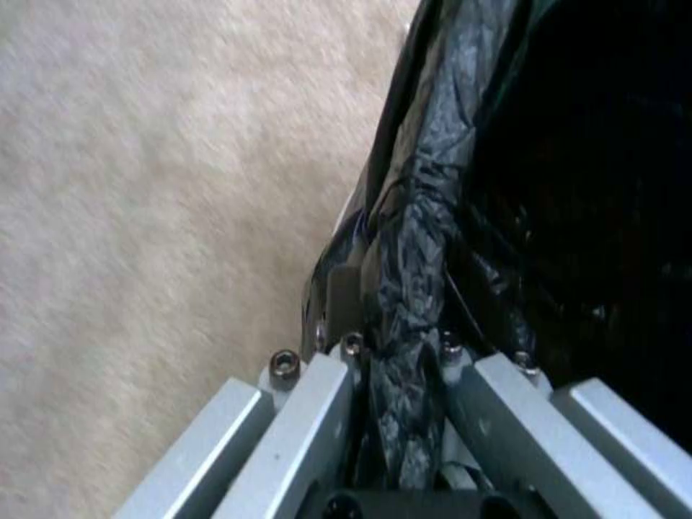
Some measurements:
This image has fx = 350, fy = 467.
### checking depth order, point 96,352 or point 285,493 nearer the camera? Reply in plain English.
Should be point 285,493.

### farther from camera: point 107,471 than point 81,104? Reply YES or NO.
NO

### What distance is point 100,263 from the camera at? Give it in mm. Reply in plain English.
Approximately 286 millimetres.

### Checking: how far is point 209,165 from my camera right now? Give it in mm. Reply in plain English.
It's 351 millimetres away.

### If you measured straight from point 209,165 to point 118,26 with a ruler, what would you get? Give it in mm. Reply in plain English.
Around 150 millimetres, point to point.

### What's the camera depth reading for point 118,26? Give it in mm. Reply in plain English.
Depth: 364 millimetres.

### Measure the straight-line distance from point 100,263 to point 81,104. Give it in mm. Reply in plain English.
Looks like 124 millimetres.

### Say how far point 107,471 is from point 285,493. Give it in mm. Reply in plain English.
It's about 255 millimetres.

